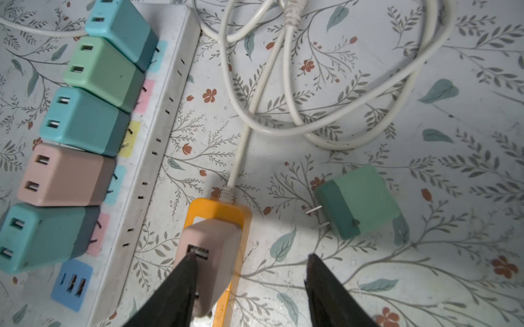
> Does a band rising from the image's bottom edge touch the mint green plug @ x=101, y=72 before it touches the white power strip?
yes
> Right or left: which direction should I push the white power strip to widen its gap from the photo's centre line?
left
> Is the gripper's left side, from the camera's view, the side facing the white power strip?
yes
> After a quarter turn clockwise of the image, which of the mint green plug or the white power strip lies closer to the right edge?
the white power strip
